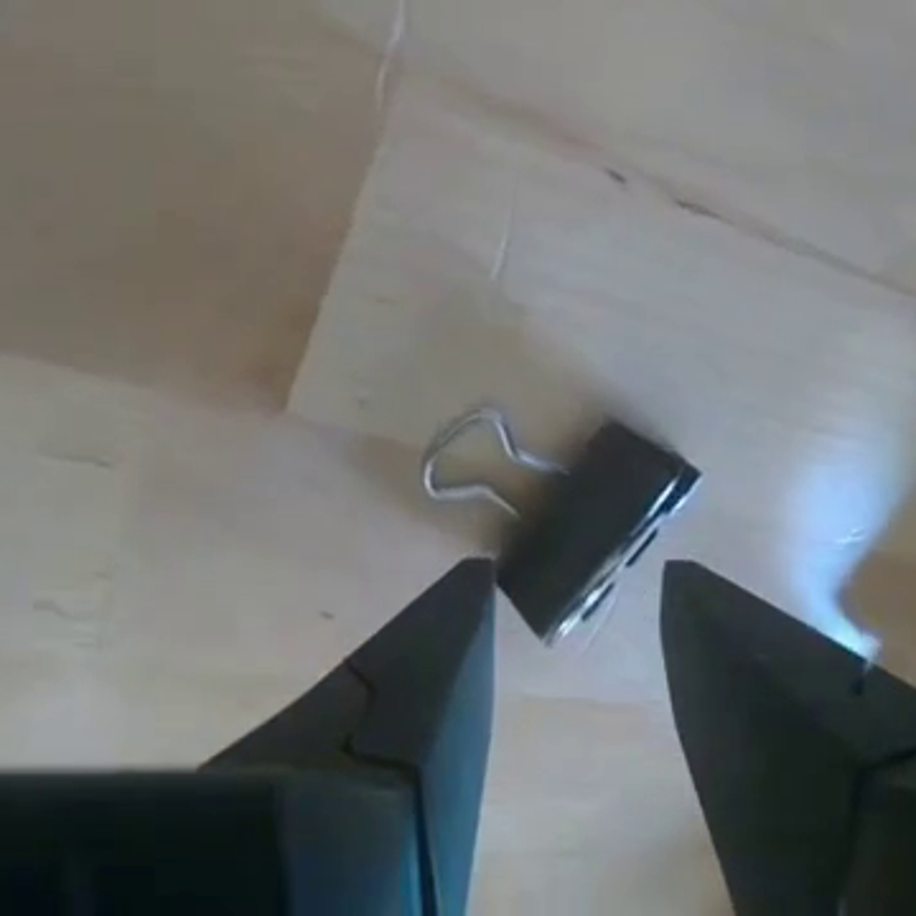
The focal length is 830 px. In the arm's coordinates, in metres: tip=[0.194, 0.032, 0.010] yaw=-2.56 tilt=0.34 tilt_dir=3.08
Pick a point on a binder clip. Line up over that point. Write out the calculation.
Binder clip: pixel (619, 492)
Where the gripper would land: (530, 470)
Gap right in the image ≈ 0.011 m
Gap up in the image ≈ 0.001 m
Image right, in the arm's axes = (cos(yaw), sin(yaw)) = (cos(-2.56), sin(-2.56)) = (-0.836, -0.549)
Image up, in the arm's axes = (-sin(yaw), cos(yaw)) = (0.549, -0.836)
Move = gap right × image right + gap up × image up = 0.011 × (-0.836, -0.549) + 0.001 × (0.549, -0.836) = (-0.009, -0.007) m
Goal = tip + move = (0.194, 0.032) + (-0.009, -0.007) = (0.185, 0.025) m
Distance to move = √((-0.009)² + (-0.007)²) = 0.011 m
Already lined up (within 0.02 m)? 0.011 < 0.02, so yes
